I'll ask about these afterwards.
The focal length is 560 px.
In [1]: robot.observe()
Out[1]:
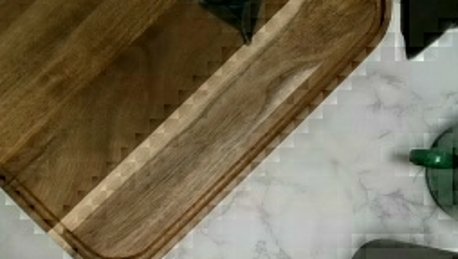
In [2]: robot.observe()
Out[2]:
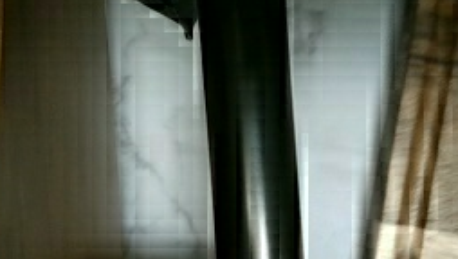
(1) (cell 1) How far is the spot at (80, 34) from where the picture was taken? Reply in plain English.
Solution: It's 51.6 centimeters away.
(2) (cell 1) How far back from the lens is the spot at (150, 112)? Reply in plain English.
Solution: Around 51.6 centimeters.
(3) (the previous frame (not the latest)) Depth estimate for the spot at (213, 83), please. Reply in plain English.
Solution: Estimated at 52.2 centimeters.
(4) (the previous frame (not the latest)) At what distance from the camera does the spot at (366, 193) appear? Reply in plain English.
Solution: Approximately 54.1 centimeters.
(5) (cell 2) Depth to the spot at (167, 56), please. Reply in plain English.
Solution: Depth: 21.7 centimeters.
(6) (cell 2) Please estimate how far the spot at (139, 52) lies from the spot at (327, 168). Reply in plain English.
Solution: That's roughly 8.5 centimeters.
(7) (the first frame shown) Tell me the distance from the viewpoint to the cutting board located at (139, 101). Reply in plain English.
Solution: Its depth is about 51.6 centimeters.
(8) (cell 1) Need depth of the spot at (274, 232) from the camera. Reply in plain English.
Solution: Its depth is about 53.2 centimeters.
